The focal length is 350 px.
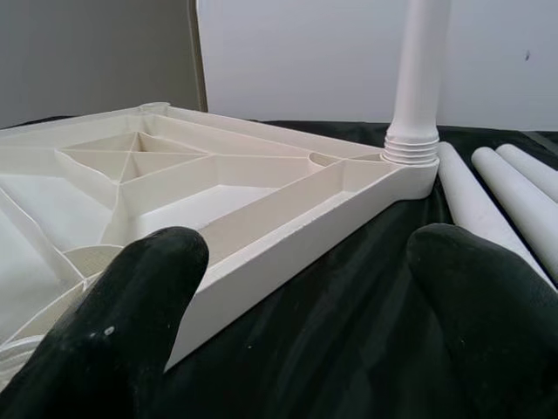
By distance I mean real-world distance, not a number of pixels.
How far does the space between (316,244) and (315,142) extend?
0.157 m

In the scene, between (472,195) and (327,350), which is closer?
(327,350)

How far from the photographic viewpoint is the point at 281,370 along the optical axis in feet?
0.555

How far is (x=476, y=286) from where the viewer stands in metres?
0.072

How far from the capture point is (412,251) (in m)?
0.098

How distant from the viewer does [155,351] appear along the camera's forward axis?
6.8 cm

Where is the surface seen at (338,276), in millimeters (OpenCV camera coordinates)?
(41, 48, 231)

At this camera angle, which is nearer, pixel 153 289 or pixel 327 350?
pixel 153 289

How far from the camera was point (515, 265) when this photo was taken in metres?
0.069

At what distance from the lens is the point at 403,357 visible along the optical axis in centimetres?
17.0

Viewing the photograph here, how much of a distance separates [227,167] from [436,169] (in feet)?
0.655

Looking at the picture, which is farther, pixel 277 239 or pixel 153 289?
pixel 277 239

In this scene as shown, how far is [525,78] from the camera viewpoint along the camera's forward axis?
49.4 cm

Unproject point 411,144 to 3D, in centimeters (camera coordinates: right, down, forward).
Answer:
(12.0, -5.2, 31.2)

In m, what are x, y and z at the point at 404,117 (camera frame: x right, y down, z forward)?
(0.115, -0.076, 0.314)

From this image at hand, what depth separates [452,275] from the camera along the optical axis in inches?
3.11

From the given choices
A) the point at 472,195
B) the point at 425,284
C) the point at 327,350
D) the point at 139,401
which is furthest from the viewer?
the point at 472,195

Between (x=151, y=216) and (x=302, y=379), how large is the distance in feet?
0.652

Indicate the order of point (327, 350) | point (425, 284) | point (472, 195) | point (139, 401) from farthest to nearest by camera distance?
1. point (472, 195)
2. point (327, 350)
3. point (425, 284)
4. point (139, 401)

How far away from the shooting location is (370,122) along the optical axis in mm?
583

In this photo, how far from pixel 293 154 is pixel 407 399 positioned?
24.9cm

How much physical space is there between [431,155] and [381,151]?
0.044 meters

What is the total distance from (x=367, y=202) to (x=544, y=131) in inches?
15.84
